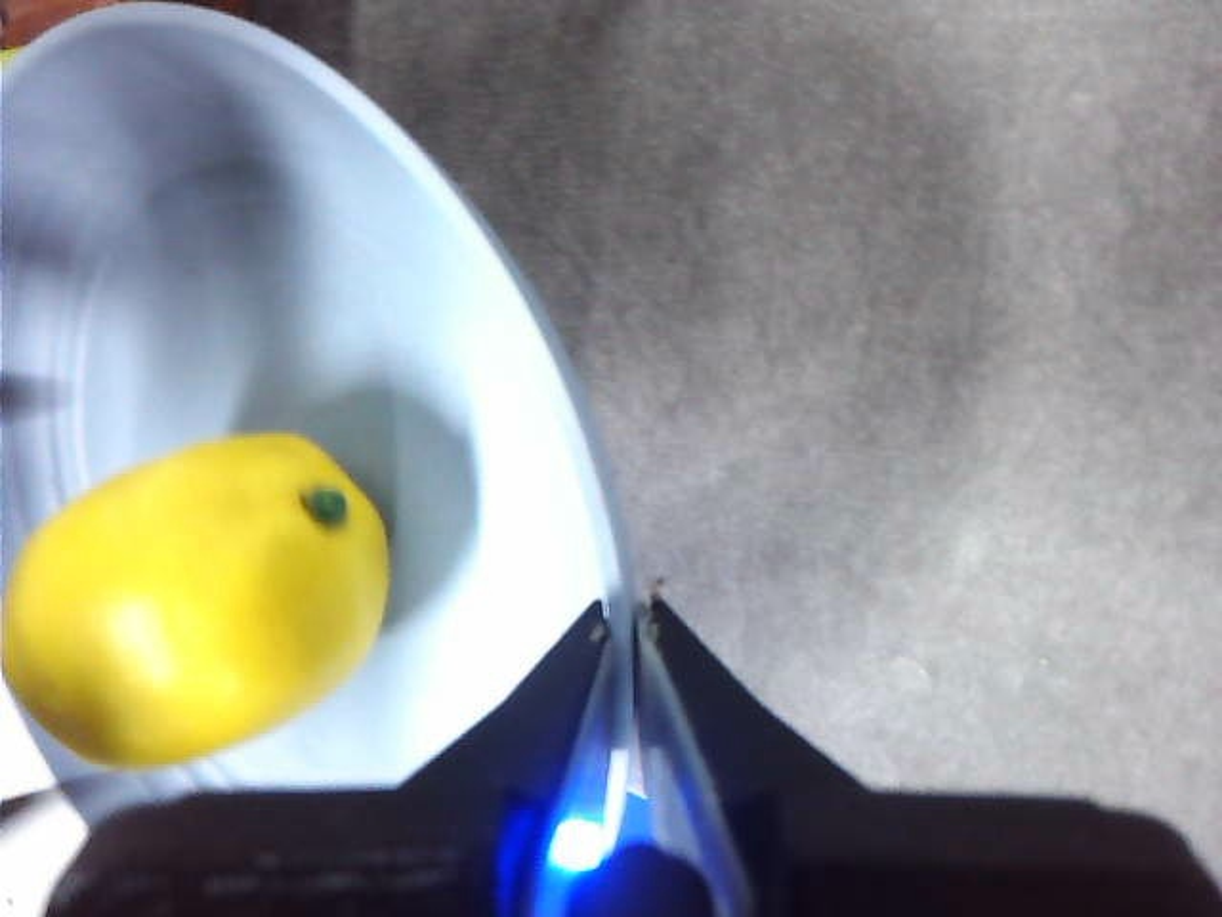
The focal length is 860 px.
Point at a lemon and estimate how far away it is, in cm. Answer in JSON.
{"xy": [201, 597], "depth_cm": 15.2}
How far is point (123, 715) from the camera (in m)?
0.151
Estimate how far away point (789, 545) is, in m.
0.221
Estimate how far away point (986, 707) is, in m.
0.202
